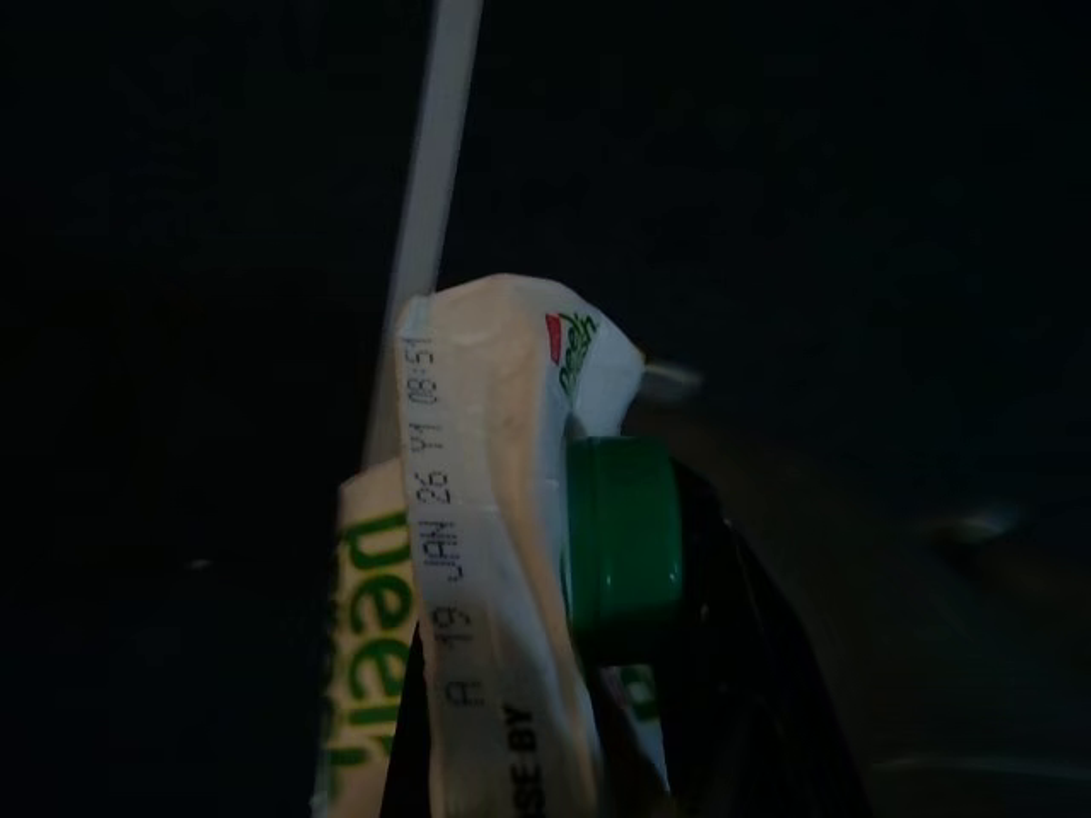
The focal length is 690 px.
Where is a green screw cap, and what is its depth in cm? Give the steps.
Pixel: (623, 566)
Edge pixels: (623, 438), (623, 662)
Apparent size = 662 - 438 = 224 px
Physical size ≈ 2.5 cm
Depth = focal length · physical size / apparent size = 690 · 2.5 / 224 = 7.7 cm
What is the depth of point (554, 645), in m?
0.066
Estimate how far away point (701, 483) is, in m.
0.083
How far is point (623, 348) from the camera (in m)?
0.109
